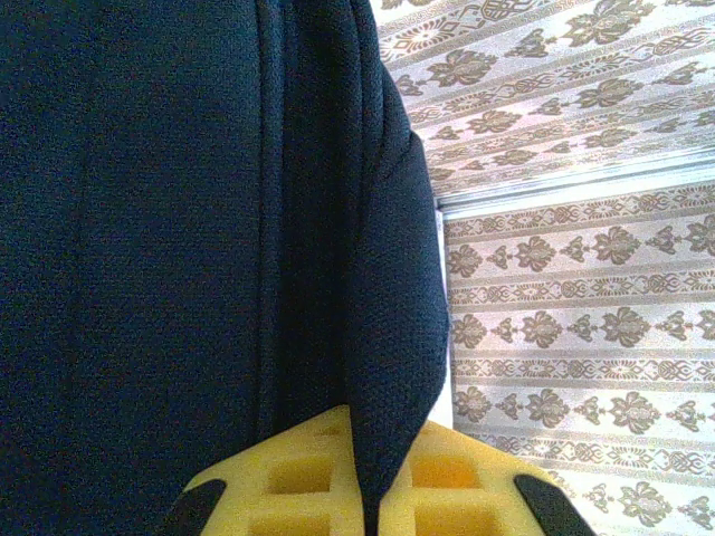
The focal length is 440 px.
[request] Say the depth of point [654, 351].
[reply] approx. 70.9 centimeters
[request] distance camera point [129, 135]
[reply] approx. 9.7 centimeters
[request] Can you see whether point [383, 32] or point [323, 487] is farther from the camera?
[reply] point [383, 32]
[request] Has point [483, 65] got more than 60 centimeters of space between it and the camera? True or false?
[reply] false
